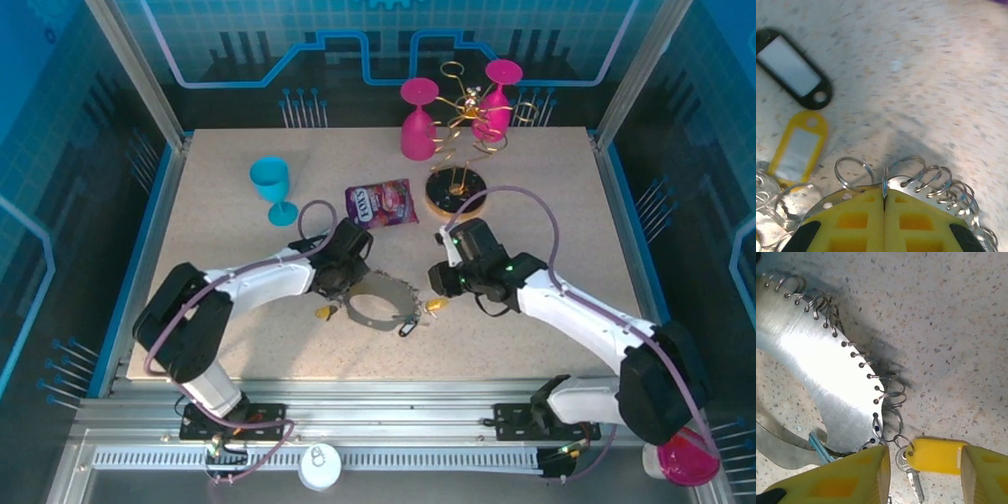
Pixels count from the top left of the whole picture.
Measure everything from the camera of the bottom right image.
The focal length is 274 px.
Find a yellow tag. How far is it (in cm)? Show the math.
Location: (935, 456)
Edge pixels: (934, 473), (938, 438)
Apparent size = √((938 − 934)² + (473 − 438)²) = 35 px
Physical size ≈ 2.4 cm
Depth = focal length × physical size ÷ apparent size = 274 × 2.4 ÷ 35 = 18.8 cm
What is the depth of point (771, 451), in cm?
21.7
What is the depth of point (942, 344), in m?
0.203
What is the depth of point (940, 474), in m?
0.189
